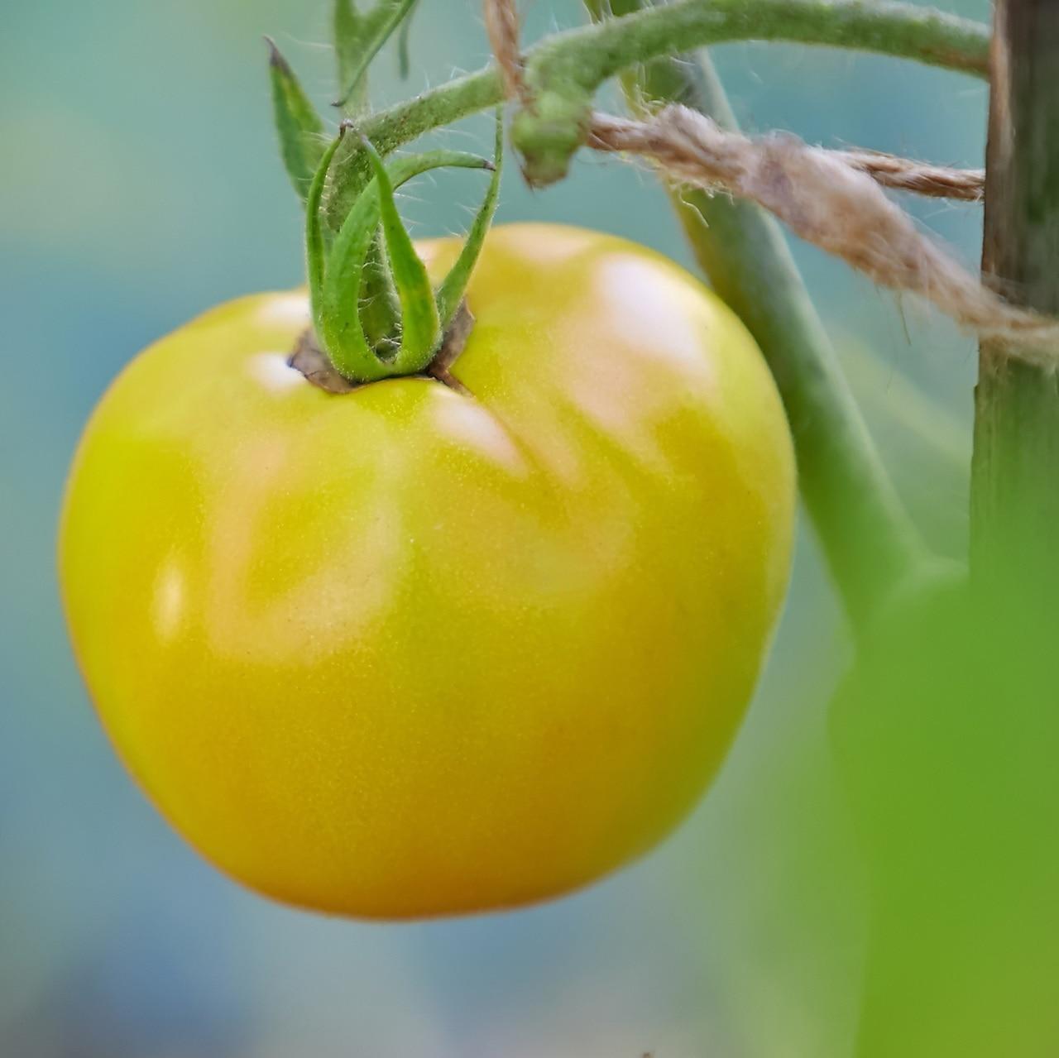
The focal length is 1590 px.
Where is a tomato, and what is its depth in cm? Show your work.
Pixel: (435, 585)
Edges: (102, 711), (790, 447)
Span in pixels = √((790 − 102)² + (711 − 447)²) = 737 px
True span ≈ 7.0 cm
Depth = focal length × true span / span in pixels = 1590 × 7.0 / 737 = 15.1 cm
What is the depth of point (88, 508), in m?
0.16
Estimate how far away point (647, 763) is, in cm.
15.5
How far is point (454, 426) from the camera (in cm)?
14.7
